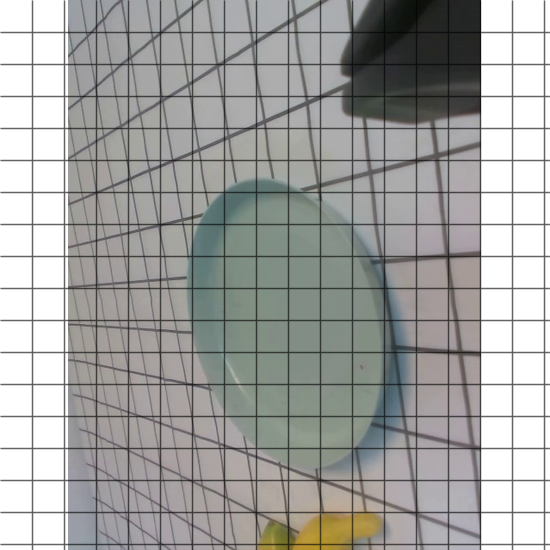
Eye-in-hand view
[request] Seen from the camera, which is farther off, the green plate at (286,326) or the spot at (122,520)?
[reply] The spot at (122,520).
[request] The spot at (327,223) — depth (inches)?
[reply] ~12.9 inches.
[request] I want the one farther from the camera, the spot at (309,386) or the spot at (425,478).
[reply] The spot at (309,386).
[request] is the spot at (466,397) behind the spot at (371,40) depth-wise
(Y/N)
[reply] Y.
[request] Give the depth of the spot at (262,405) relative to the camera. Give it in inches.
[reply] ~15.9 inches.
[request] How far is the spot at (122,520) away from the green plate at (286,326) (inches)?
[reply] ~18.8 inches.
